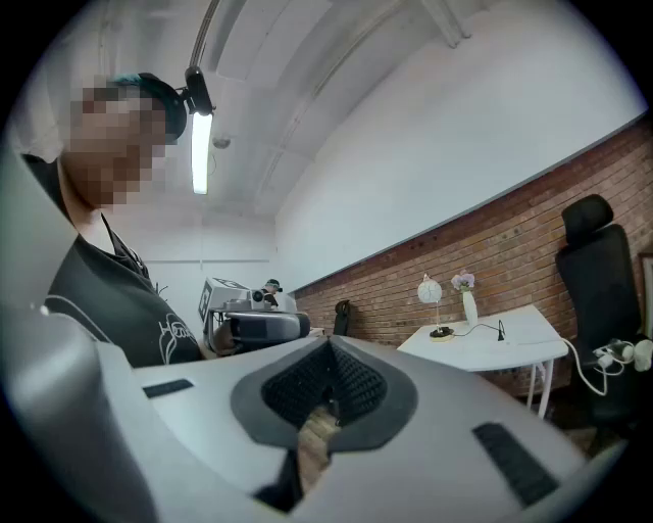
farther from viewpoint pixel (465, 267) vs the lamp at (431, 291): pixel (465, 267)
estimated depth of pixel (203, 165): 1.38 metres
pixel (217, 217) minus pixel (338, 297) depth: 0.68 metres
